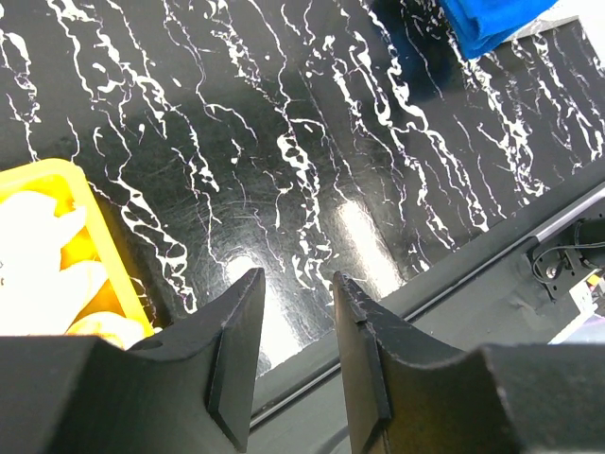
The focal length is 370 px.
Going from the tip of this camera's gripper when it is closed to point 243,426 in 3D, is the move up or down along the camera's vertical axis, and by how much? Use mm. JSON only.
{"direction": "down", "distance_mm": 39}

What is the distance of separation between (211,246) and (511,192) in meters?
0.390

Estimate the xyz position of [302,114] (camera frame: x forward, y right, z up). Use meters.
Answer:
(0.401, -0.002, 0.126)

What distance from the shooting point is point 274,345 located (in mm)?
350

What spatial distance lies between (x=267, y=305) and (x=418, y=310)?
170 millimetres

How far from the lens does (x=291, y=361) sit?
353mm

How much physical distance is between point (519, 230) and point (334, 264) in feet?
0.882

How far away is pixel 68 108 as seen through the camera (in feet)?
1.071

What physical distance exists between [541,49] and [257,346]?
2.103 ft

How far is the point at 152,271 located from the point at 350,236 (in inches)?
7.81

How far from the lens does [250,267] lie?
35.5 centimetres

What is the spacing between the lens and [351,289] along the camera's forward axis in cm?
11.7

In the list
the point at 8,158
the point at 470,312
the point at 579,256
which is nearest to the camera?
the point at 8,158

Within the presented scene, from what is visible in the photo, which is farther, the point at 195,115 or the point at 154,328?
the point at 195,115

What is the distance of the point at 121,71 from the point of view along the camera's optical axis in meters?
0.347

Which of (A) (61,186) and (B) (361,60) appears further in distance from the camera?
(B) (361,60)

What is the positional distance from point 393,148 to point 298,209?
143mm

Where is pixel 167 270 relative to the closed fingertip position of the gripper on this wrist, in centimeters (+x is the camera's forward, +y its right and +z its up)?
(18.1, -12.0, -1.7)

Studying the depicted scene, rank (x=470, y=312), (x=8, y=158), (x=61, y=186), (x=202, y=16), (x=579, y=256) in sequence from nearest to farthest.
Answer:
1. (x=61, y=186)
2. (x=8, y=158)
3. (x=202, y=16)
4. (x=470, y=312)
5. (x=579, y=256)

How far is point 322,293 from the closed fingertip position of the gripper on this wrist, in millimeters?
230

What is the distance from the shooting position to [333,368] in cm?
36.6

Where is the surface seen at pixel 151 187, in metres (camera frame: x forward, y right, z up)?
(0.338, -0.140, 0.039)

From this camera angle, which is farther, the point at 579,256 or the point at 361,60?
the point at 579,256

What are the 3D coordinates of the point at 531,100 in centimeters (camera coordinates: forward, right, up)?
(52.4, 32.7, 18.6)

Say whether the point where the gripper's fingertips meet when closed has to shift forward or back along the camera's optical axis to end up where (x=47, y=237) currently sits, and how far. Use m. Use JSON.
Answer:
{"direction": "forward", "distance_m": 0.097}

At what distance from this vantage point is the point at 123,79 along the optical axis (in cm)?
34.6

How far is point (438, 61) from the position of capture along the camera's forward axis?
47.8cm
